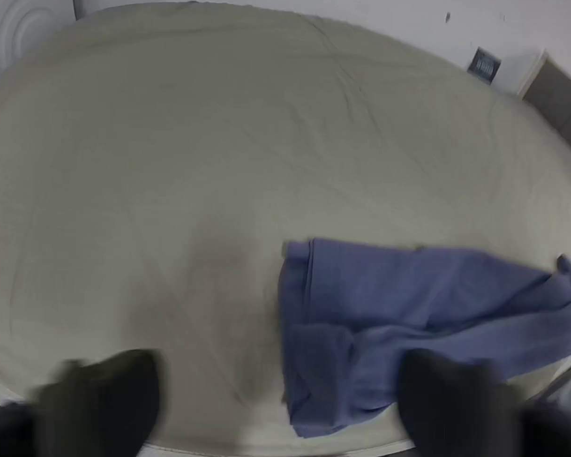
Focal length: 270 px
### What's the range from the camera to the point at <281, 0>? Report lengths in cm.
It's about 81.3 cm away.

### Where along the depth axis is the point at <333, 240>, counting from the camera? Report lengths in cm.
Maybe 26.3 cm.

### Report the depth value at the point at <193, 371>. Report lengths in cm.
About 17.9 cm.

### Check which of the point at <319, 229> and the point at <282, 284> is farther from the camera.
I think the point at <319, 229>.

